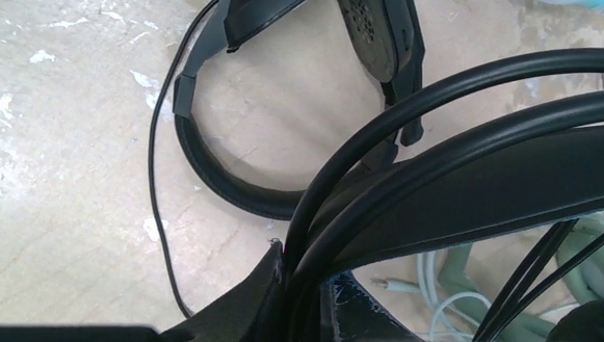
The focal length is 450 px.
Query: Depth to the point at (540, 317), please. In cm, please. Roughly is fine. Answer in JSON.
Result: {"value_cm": 45}
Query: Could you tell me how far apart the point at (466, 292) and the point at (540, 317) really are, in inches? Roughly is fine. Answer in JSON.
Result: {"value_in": 6}
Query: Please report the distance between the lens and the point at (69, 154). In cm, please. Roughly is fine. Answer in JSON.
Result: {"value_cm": 31}
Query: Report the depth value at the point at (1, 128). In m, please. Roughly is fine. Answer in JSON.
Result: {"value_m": 0.30}
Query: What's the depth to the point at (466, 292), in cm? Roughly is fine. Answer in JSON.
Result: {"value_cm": 37}
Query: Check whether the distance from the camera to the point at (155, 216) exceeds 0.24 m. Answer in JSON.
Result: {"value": true}
